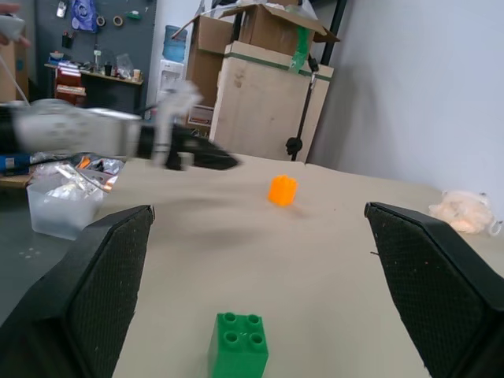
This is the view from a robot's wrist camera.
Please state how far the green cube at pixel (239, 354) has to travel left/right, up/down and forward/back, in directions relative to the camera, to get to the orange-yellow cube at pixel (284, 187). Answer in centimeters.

right: 6.4, then up: 10.1, then forward: 31.8

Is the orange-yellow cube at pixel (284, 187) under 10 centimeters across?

Yes

